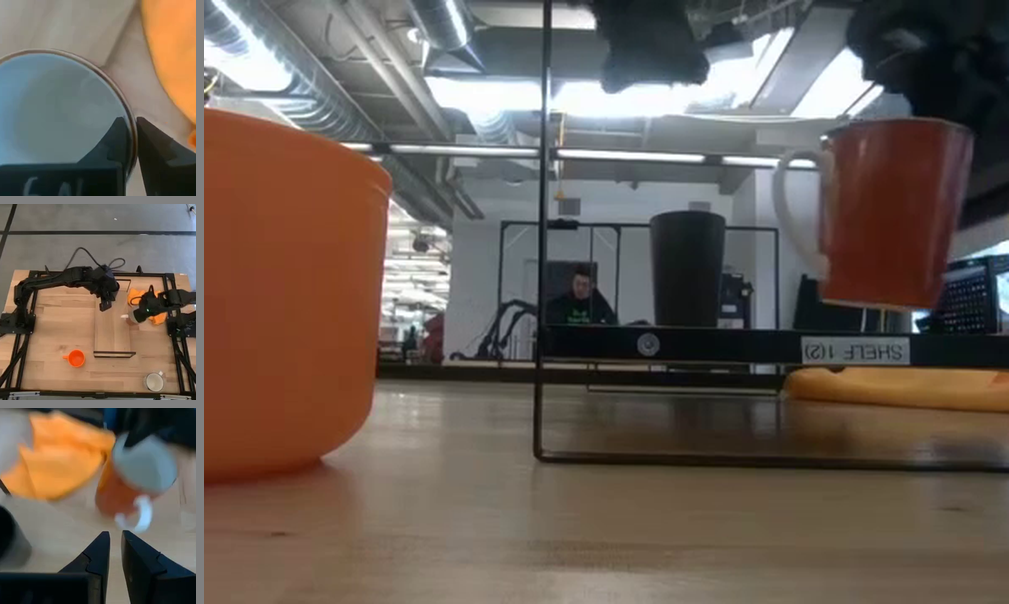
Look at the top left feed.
### Measure the sideways offset of the mug @ <44, 111> from the jaws. Answer in cm. Return JSON. Use signs: + is right.
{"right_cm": -5.1}

### I want to know how far the mug @ <44, 111> is from the camera. Answer in cm. Return JSON.
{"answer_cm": 10.3}

### In the image seen by the wrist camera, must the arm shift upward or downward to aim at the mug @ <44, 111>? Return JSON.
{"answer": "up"}

